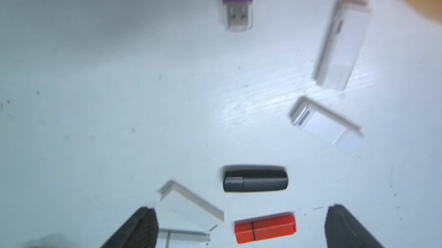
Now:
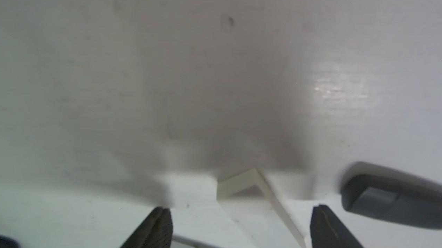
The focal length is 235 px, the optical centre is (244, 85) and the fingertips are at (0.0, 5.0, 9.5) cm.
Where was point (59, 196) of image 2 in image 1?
[93, 220]
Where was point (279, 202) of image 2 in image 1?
[196, 196]
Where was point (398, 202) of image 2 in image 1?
[245, 181]
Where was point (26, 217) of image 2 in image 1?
[82, 235]
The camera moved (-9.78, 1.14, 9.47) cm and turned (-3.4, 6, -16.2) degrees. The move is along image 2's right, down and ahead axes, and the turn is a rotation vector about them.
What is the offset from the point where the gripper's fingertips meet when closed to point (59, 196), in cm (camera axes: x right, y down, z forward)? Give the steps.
In image 1: (93, 220)
Lens distortion: small, but non-square pixels can throw off triangulation
Depth: about 9.7 cm
Right of the camera: about -7.7 cm
Down from the camera: about 4.3 cm
Offset = (right, down, depth) - fingertips = (-7.7, 4.3, 9.7) - (0.0, 5.0, 9.5) = (-7.7, -0.7, 0.2) cm
Between the fingers? no
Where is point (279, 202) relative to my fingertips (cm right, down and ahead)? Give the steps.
In image 1: (196, 196)
Lens distortion: small
With the camera's turn undone = (196, 196) rotated by (3.4, -6, 16.2) degrees = (144, 162)
Disparity in x = 144 - 279 = -135 px
Pixels from centre = 144 - 244 = -100 px
Depth = (focal length * move right - pixels from centre * move ahead) / disparity = (235 * (-9.78) - (-100) * 9.47) / (-135) = (-2298.3 - (-947)) / (-135) = -1351.3 / (-135) = 10.0 cm
Right of the camera: about 1.5 cm
Down from the camera: about 4.7 cm
Offset = (right, down, depth) - fingertips = (1.5, 4.7, 10.0) - (0.0, 5.0, 9.5) = (1.5, -0.3, 0.5) cm
Between the fingers? maybe
